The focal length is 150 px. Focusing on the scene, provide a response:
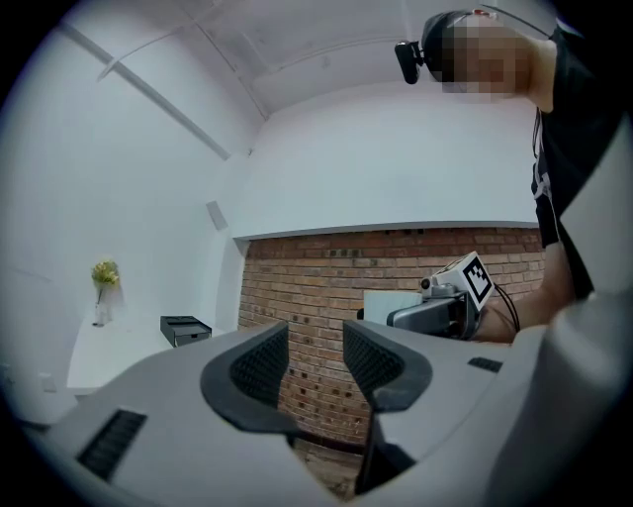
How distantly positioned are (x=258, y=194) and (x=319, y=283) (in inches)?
31.42

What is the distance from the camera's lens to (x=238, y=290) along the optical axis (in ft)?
3.554

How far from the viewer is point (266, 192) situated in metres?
1.027

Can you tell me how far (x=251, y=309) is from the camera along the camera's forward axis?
1009 millimetres

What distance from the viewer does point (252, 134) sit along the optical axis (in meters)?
1.277

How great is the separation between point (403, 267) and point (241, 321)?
1164 millimetres

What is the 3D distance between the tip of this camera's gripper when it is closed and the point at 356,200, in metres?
0.767

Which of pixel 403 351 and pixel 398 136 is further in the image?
pixel 398 136

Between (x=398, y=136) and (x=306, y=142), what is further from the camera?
(x=306, y=142)

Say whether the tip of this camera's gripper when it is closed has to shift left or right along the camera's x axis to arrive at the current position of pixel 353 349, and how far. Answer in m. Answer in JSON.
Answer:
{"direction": "right", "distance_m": 0.019}

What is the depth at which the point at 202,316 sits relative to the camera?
2.971ft

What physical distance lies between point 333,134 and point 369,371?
4.335 feet

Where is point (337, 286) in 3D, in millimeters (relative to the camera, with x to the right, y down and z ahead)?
(123, 197, 835)

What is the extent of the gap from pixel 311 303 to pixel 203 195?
1116 mm

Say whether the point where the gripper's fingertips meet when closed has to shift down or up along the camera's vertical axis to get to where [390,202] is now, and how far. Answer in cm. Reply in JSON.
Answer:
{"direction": "up", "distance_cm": 30.9}

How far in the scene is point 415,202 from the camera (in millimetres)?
654

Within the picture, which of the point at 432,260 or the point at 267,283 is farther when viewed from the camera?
the point at 267,283

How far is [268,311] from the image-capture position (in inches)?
37.65

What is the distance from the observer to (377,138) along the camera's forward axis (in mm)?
824

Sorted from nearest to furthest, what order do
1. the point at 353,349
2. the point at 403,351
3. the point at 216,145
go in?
the point at 403,351
the point at 353,349
the point at 216,145

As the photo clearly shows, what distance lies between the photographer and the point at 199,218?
92.6 centimetres

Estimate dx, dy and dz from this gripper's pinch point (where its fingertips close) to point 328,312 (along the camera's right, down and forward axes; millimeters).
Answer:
(64, 291, 705)

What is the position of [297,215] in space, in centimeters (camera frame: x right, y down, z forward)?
(-11.5, -22.2, 87.9)

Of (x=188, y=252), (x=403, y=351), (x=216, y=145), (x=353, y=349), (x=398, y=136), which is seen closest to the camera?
(x=403, y=351)

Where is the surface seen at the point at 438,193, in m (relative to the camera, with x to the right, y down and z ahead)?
(0.636, -0.305, 0.619)

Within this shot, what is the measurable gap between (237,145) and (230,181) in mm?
463

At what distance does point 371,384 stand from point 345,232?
2.825 ft
